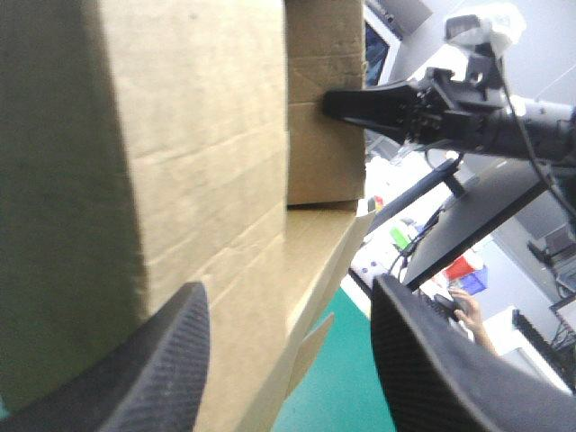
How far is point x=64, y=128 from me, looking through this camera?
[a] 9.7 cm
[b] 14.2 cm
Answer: [a]
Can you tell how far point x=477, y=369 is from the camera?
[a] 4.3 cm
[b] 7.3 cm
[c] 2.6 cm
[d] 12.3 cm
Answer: [b]
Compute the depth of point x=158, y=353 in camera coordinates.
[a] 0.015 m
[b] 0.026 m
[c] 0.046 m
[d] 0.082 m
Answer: [d]
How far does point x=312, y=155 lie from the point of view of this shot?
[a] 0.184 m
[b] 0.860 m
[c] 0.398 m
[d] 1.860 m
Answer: [c]
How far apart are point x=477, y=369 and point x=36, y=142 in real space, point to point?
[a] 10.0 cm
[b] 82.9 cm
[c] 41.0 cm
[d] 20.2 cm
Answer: [a]
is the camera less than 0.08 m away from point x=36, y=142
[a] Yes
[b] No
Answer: [b]
